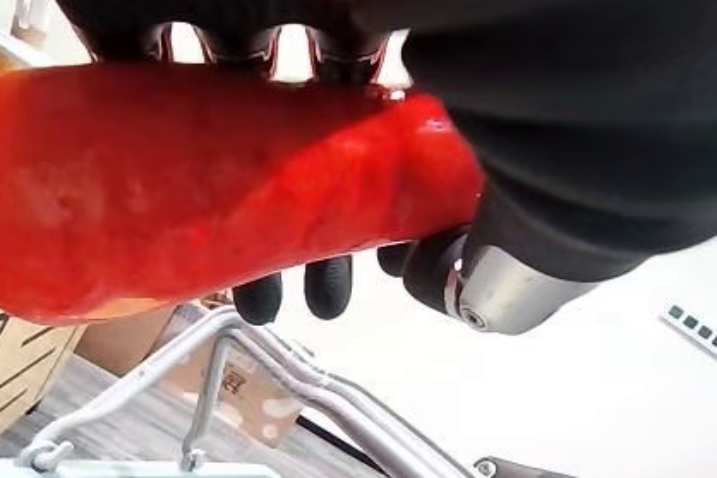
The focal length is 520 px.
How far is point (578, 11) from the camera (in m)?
0.05
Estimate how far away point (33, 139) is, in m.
0.08
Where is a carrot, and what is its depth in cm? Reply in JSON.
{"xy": [131, 187], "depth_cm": 8.3}
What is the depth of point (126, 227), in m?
0.08
